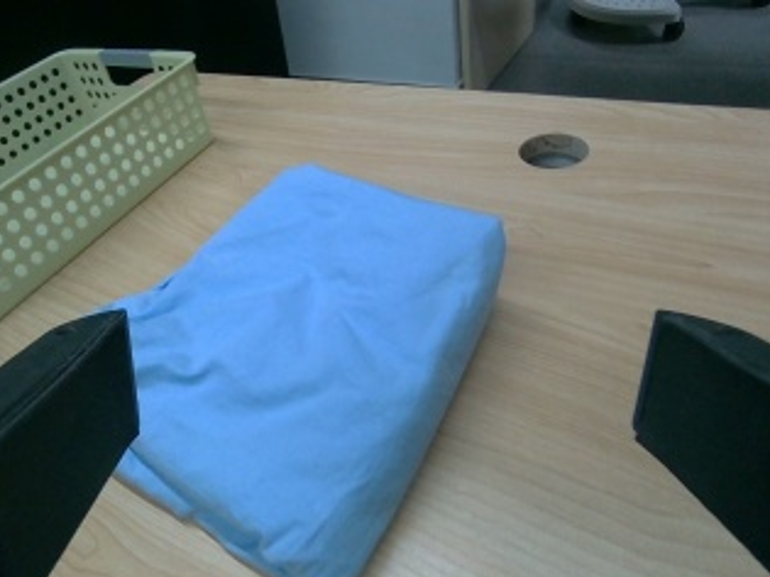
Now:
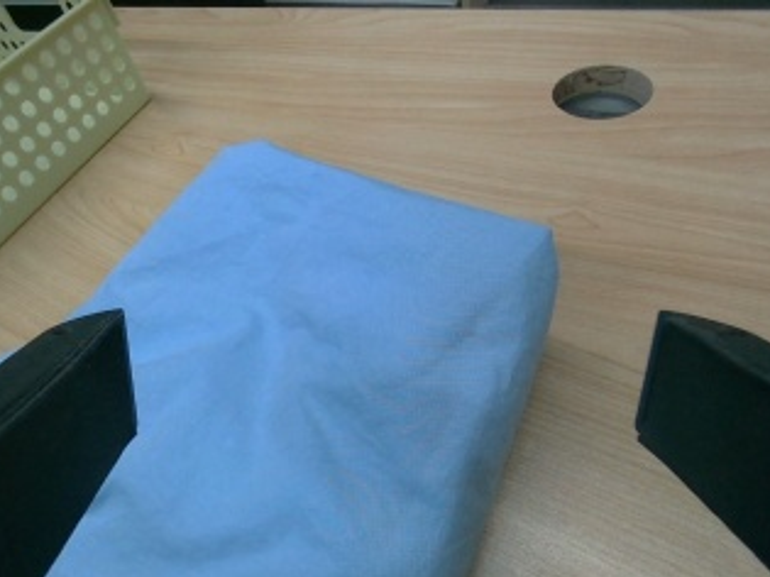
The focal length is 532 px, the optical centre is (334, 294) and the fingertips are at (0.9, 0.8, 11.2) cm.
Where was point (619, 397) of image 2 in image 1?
[548, 336]
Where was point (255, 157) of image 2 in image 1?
[307, 175]
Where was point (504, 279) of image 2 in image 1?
[470, 246]
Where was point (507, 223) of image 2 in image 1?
[474, 215]
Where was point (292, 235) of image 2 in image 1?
[332, 224]
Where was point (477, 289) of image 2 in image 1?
[453, 251]
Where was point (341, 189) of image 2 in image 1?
[367, 195]
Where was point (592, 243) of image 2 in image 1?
[537, 245]
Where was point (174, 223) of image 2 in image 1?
[248, 216]
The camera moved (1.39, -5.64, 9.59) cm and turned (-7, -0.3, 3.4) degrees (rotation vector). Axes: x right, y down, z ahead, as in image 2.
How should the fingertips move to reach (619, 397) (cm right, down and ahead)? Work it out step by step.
Same point in image 1: (548, 336)
Lens distortion: small
Corrected for the turn = (548, 336) rotated by (7, 0.3, -3.4) degrees = (551, 258)
Shift in y = 258 - 397 = -139 px
Pixels from centre = 258 - 294 = -36 px
Depth = (focal length * move down - pixels from centre * move ahead) / shift = (532 * (-5.64) - (-36) * 9.59) / (-139) = (-3000.48 - (-345.24)) / (-139) = -2655.24 / (-139) = 19.1 cm
Right of the camera = (x - centre x) * depth / focal length = (619 - 334) * 19.1 / 532 = 10.2 cm
Down from the camera = (y - centre y) * depth / focal length = (397 - 294) * 19.1 / 532 = 3.7 cm
Offset = (right, down, depth) - fingertips = (10.2, 3.7, 19.1) - (0.9, 0.8, 11.2) = (9.3, 2.9, 7.9) cm
Would the fingertips close on that exact spot? no
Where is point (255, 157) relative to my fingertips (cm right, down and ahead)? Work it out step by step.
Same point in image 1: (307, 175)
Lens distortion: small
Corrected for the turn = (307, 175) rotated by (7, 0.3, -3.4) degrees = (300, 106)
Shift in y = 106 - 157 = -51 px
Pixels from centre = 106 - 294 = -188 px
Depth = (focal length * move down - pixels from centre * move ahead) / shift = (532 * (-5.64) - (-188) * 9.59) / (-51) = (-3000.48 - (-1802.92)) / (-51) = -1197.56 / (-51) = 23.5 cm
Right of the camera = (x - centre x) * depth / focal length = (255 - 334) * 23.5 / 532 = -3.5 cm
Down from the camera = (y - centre y) * depth / focal length = (157 - 294) * 23.5 / 532 = -6.1 cm
Offset = (right, down, depth) - fingertips = (-3.5, -6.1, 23.5) - (0.9, 0.8, 11.2) = (-4.4, -6.9, 12.3) cm
Would the fingertips close on that exact spot? no
